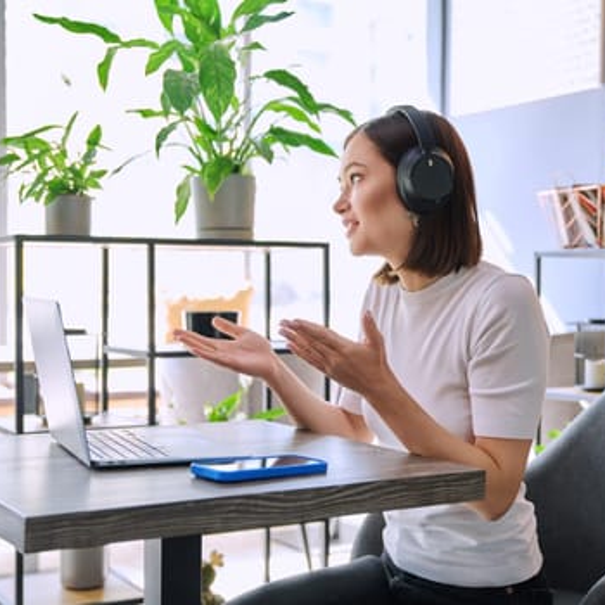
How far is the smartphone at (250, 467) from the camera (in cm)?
121.2
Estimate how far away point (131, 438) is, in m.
1.37
